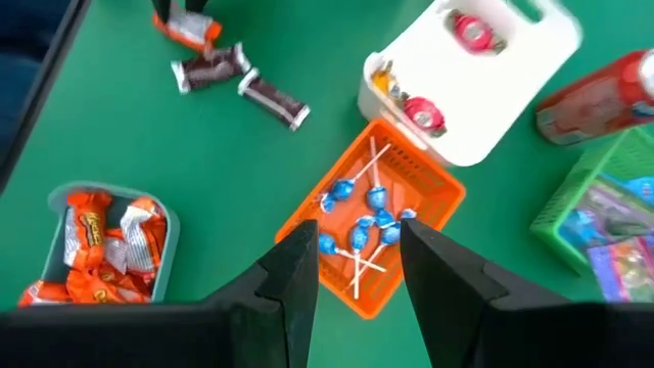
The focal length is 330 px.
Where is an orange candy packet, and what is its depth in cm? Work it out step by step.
Pixel: (89, 203)
Edges: (83, 269), (90, 192)
Span in pixels = √((90 - 83)² + (269 - 192)²) = 77 px
Actual span ≈ 6.5 cm
Distance from the camera = focal length · actual span / span in pixels = 330 · 6.5 / 77 = 27.9 cm
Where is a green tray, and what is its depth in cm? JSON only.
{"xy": [620, 158], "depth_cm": 37.2}
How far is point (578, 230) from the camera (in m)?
0.336
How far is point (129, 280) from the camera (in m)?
0.295
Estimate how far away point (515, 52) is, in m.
0.375
